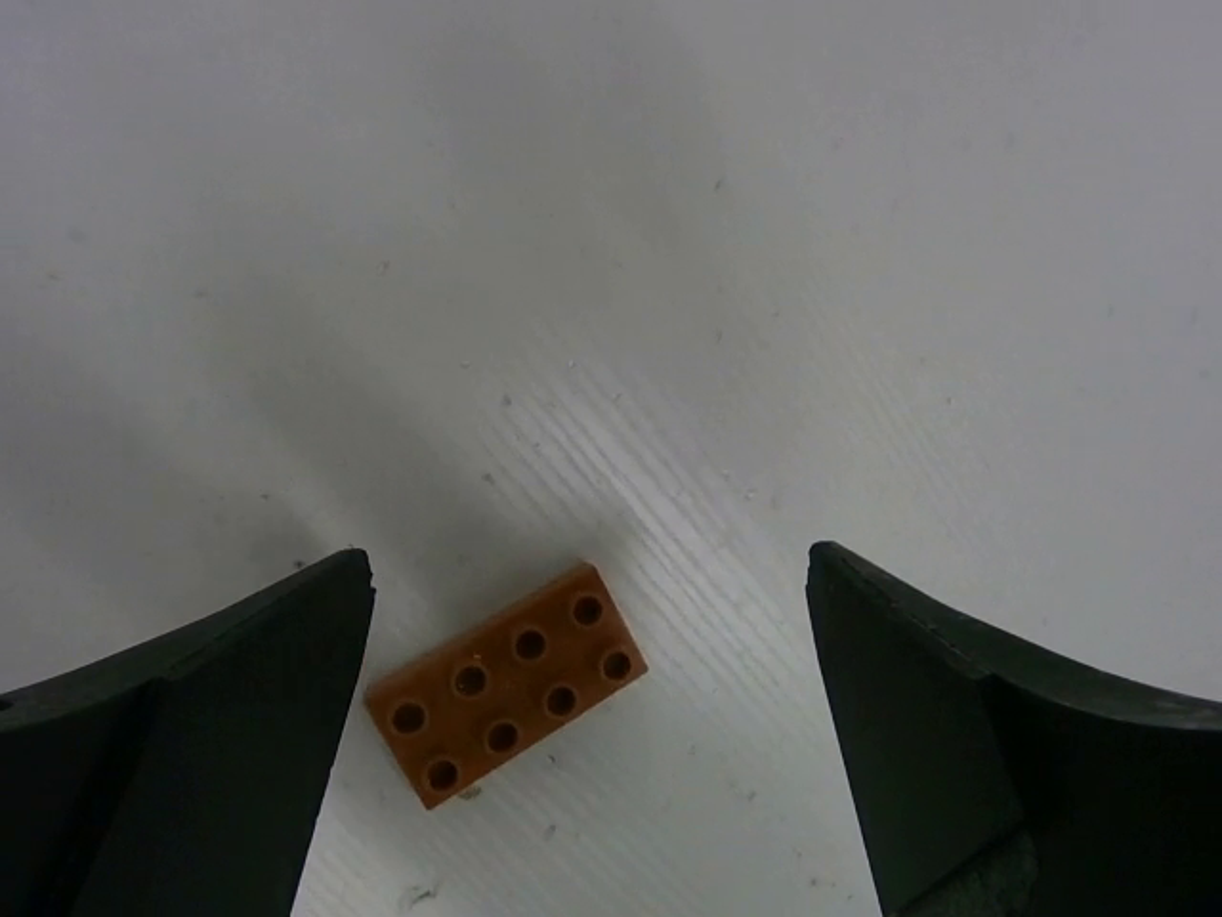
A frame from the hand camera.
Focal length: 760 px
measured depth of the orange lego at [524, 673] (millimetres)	182
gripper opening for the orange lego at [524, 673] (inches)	1.3
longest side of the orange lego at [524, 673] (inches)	2.4
